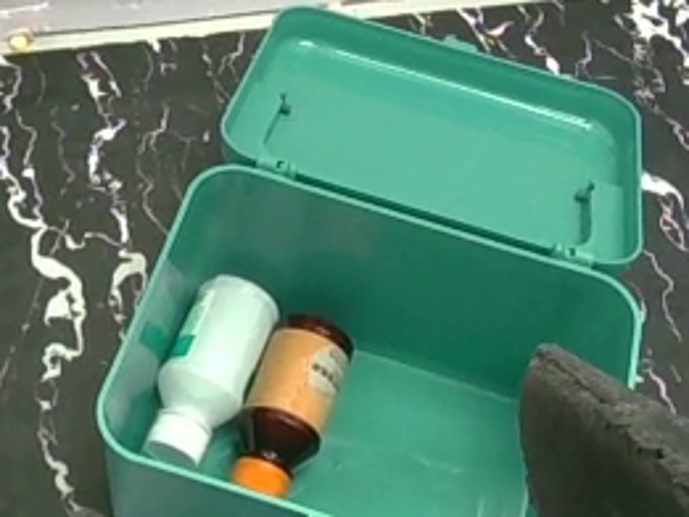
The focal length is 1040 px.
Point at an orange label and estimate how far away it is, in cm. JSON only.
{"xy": [299, 381], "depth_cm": 52.0}
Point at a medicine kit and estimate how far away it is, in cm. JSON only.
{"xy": [426, 191], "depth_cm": 54.8}
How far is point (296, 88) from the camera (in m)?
0.585
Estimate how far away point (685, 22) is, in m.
0.766
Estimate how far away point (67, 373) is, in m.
0.560
